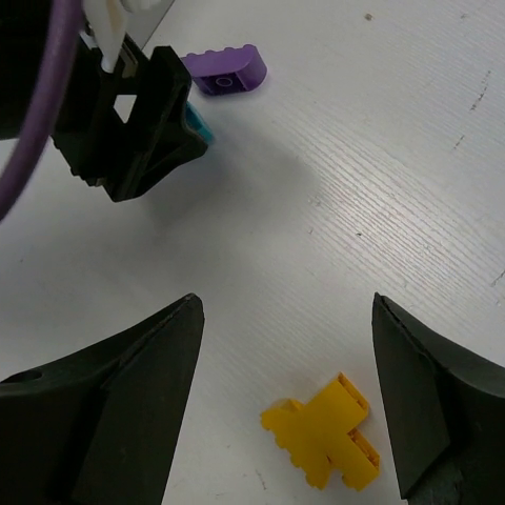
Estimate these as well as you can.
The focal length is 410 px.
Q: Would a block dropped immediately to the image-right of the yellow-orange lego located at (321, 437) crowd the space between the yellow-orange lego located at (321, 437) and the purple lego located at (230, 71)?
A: no
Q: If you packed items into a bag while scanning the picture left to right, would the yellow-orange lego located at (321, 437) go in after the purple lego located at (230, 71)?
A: yes
